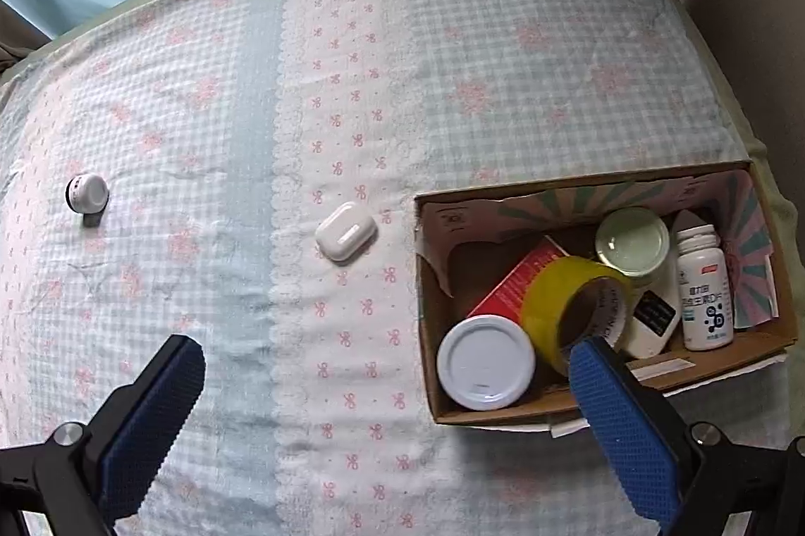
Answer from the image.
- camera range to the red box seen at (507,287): 33.5cm
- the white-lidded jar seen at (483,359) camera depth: 27.3cm
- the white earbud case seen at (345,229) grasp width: 6.0cm
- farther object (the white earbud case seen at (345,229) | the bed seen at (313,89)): the bed
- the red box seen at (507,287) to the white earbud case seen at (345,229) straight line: 16.2cm
